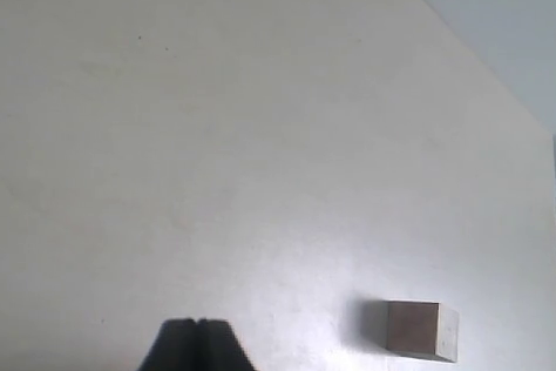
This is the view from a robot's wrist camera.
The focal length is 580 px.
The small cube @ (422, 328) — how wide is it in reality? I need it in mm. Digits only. 53
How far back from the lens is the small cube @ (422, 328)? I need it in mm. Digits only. 440
